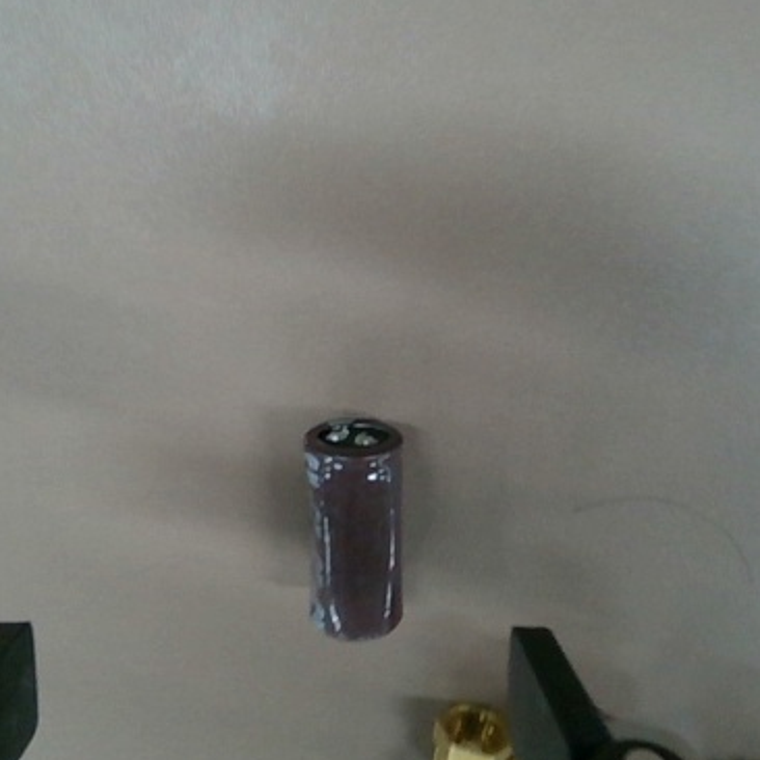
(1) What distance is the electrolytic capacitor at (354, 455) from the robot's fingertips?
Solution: Around 77 millimeters to the electrolytic capacitor at (354, 455).
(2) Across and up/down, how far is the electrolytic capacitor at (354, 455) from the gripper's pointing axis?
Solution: It's 19 millimeters right and 31 millimeters up in the gripper's frame.
